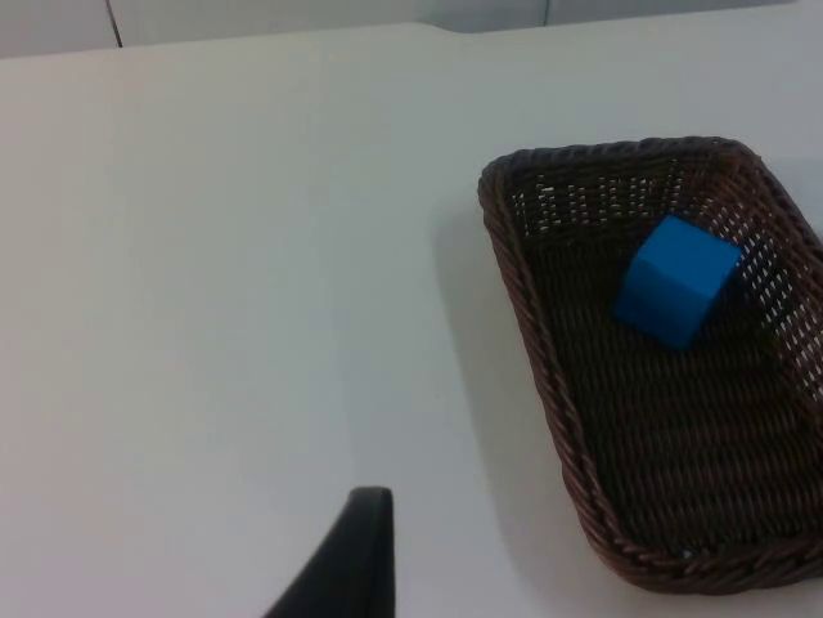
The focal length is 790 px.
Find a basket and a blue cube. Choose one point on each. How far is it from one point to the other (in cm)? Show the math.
Basket: at (689, 449), depth ≈ 44.5 cm
Blue cube: at (682, 267), depth ≈ 45.6 cm
Difference in the image plane ≈ 10.3 cm
Depth difference = 45.6 − 44.5 = 1.1 cm
Straight-line distance = √(difference in the image plane² + depth difference²) = √(10.3² + 1.1²) = 10.4 cm
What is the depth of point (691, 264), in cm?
45.8
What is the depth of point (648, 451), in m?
0.443
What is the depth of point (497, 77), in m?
0.695
